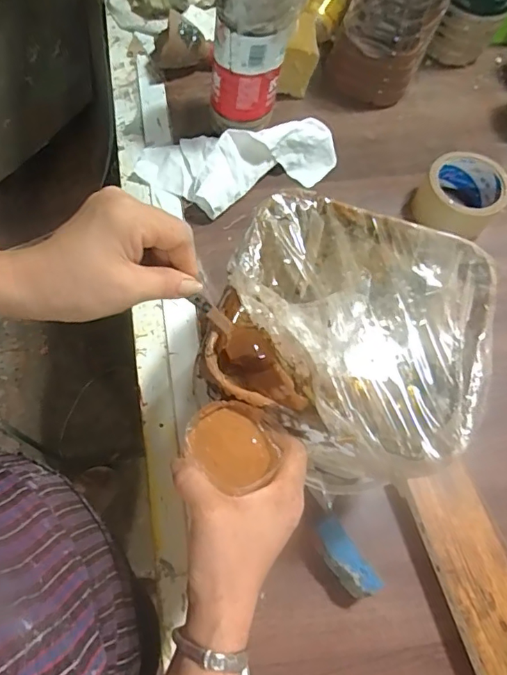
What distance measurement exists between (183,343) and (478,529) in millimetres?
343

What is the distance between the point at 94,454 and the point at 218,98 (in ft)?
3.52

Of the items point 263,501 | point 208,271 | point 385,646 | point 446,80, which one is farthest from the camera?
point 446,80

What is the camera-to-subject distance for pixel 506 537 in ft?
1.78

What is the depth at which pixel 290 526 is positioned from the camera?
0.34 meters

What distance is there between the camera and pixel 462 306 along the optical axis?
0.42m

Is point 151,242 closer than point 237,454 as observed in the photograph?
Yes

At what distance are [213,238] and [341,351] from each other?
34.4 cm

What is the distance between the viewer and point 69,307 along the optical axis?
0.928ft

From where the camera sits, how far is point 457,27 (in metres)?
0.74

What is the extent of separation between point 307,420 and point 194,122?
482mm

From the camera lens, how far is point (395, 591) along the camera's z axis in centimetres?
50.7

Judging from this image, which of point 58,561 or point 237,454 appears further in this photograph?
point 237,454

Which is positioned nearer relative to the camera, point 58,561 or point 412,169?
point 58,561

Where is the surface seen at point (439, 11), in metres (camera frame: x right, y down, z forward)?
(0.223, -0.408, 0.651)

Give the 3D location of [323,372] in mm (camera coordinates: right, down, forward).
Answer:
(42, 23, 340)

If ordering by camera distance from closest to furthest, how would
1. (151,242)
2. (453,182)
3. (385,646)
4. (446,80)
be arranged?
1. (151,242)
2. (385,646)
3. (453,182)
4. (446,80)

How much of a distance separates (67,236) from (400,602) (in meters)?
0.46

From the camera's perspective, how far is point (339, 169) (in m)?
0.70

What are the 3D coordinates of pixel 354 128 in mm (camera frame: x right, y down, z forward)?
(135, -302, 733)

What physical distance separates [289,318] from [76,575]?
215 millimetres

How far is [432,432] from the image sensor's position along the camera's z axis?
36.7 centimetres

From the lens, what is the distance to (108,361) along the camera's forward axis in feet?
4.65
